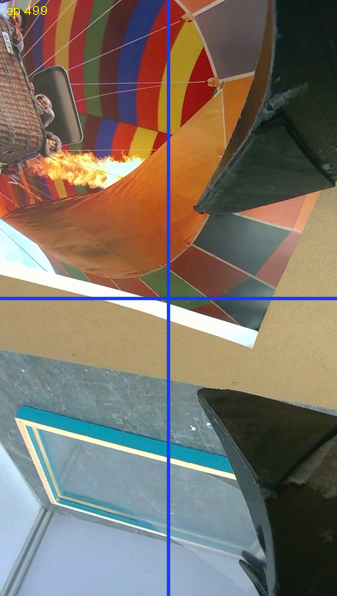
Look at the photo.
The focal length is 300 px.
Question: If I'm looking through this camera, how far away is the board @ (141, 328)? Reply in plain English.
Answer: The camera depth at the board @ (141, 328) is 0.297m.

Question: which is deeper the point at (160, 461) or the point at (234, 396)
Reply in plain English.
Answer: Of the pair the point at (160, 461) and the point at (234, 396), the one farther out is the point at (160, 461).

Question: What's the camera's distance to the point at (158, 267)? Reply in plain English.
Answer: The distance from the camera to the point at (158, 267) is 0.250m.

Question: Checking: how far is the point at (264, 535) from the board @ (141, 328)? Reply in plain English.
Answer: The point at (264, 535) and the board @ (141, 328) are 0.233m apart.

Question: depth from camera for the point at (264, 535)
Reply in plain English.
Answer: The distance from the camera to the point at (264, 535) is 0.070m.

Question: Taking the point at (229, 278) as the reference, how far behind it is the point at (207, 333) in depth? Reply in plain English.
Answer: In this image, the point at (207, 333) is behind the point at (229, 278) by roughly 0.040m.

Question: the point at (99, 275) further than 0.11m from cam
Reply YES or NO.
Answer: YES

